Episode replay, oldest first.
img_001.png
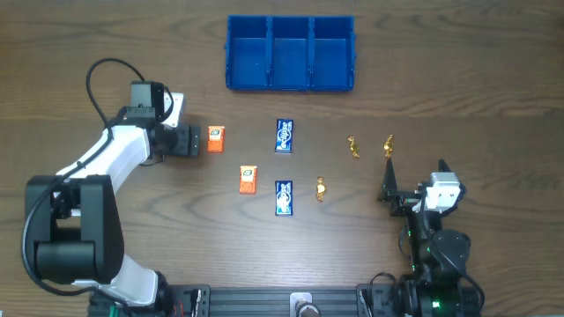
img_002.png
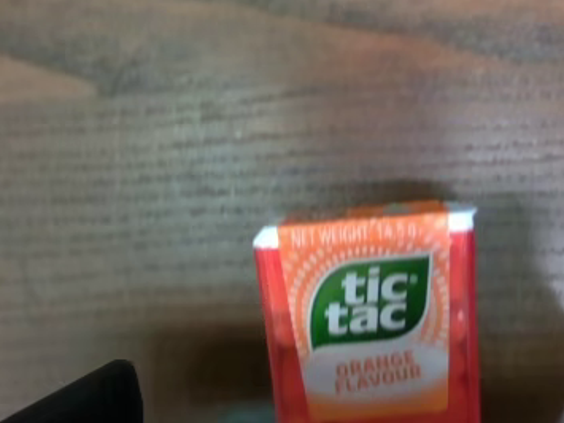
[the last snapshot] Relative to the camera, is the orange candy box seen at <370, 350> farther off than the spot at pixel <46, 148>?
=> No
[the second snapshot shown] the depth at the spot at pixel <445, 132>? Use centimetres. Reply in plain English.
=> From the look of it, the spot at pixel <445, 132> is 9.9 centimeters from the camera.
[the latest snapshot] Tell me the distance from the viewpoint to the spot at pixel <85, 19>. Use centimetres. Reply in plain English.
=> The camera sees the spot at pixel <85, 19> at a depth of 10.7 centimeters.
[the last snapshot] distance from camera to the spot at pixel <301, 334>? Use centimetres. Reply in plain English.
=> Looking through the camera, the spot at pixel <301, 334> is about 9.0 centimeters away.
